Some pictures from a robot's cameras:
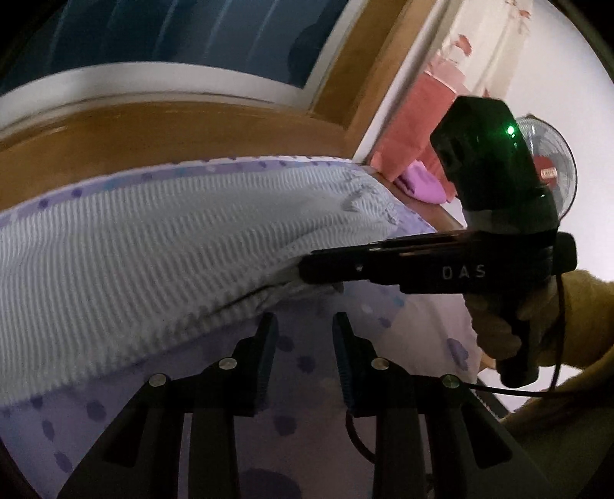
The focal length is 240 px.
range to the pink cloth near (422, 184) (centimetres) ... 59.0
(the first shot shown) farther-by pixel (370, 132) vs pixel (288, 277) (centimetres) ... 36.9
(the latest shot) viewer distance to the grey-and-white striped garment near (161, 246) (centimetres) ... 15.4
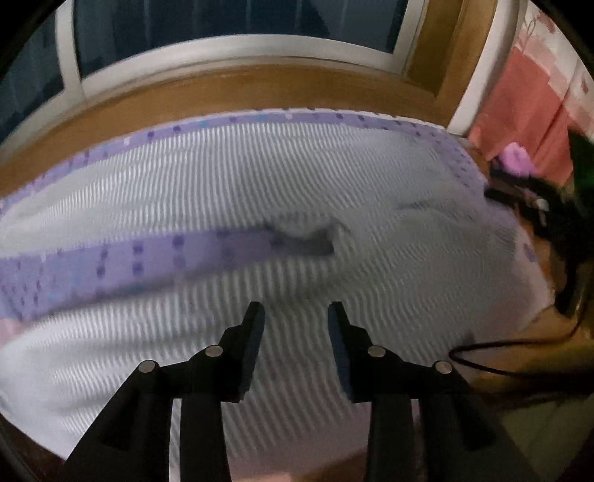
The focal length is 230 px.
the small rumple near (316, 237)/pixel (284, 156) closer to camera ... small rumple near (316, 237)
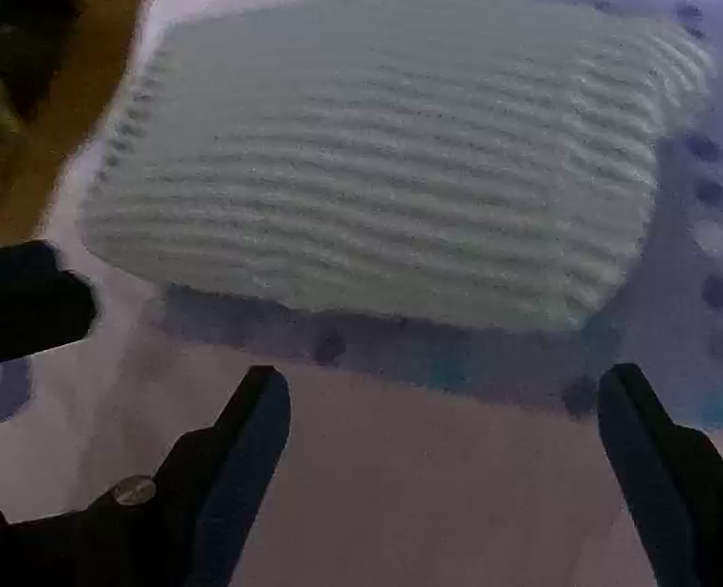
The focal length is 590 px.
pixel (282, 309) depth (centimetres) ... 18.4
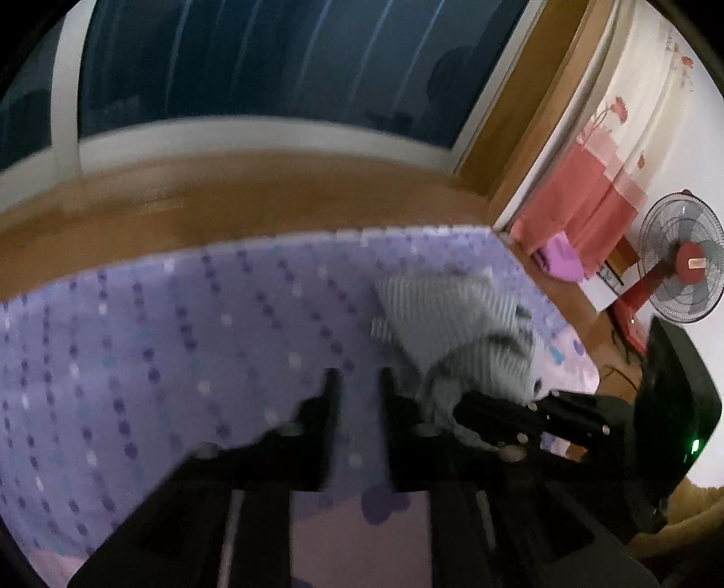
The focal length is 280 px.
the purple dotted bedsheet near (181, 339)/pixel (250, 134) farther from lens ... pixel (250, 134)
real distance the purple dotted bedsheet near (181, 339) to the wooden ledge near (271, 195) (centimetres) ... 18.3
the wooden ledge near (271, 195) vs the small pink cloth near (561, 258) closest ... wooden ledge
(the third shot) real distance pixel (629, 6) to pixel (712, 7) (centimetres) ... 3.4
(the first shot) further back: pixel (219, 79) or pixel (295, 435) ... pixel (219, 79)
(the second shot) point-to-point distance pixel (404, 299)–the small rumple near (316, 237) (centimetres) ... 8.8
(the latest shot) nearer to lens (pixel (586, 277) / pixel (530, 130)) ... pixel (530, 130)
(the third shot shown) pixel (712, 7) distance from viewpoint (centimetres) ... 17.6
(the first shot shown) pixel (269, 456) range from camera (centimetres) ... 8.8
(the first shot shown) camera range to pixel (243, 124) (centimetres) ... 27.3
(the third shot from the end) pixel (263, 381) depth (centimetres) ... 12.3
